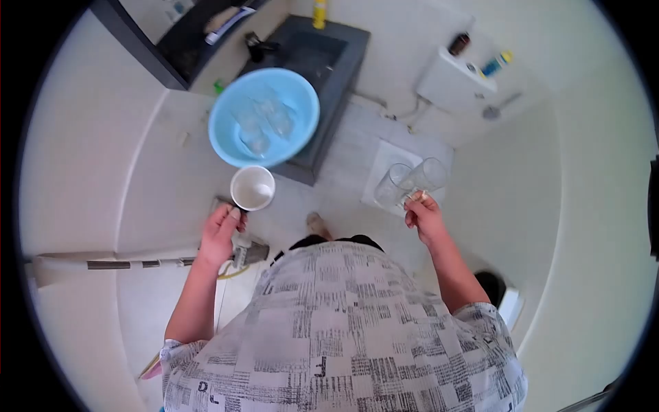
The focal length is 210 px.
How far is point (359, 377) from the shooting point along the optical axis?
6.24 inches

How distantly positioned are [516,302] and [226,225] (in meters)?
1.060

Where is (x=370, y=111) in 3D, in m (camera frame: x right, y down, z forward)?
(0.211, -0.778, 1.581)

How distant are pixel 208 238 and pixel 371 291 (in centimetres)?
29.2

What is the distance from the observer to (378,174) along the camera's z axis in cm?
165.9

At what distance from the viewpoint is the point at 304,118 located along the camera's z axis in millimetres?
640

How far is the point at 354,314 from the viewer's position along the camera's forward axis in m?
0.246

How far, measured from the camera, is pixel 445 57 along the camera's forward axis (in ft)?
2.367

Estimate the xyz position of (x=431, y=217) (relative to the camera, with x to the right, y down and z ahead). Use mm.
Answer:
(199, 23, 457)

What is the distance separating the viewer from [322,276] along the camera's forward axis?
0.317 meters

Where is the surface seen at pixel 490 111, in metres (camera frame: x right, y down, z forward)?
(0.927, -0.610, 1.002)

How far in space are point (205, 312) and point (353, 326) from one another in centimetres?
31.0

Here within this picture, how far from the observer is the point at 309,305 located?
0.252 metres

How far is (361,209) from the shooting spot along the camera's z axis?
160.9 cm

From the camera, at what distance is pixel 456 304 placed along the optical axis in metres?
0.417

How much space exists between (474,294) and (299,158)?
0.776 metres
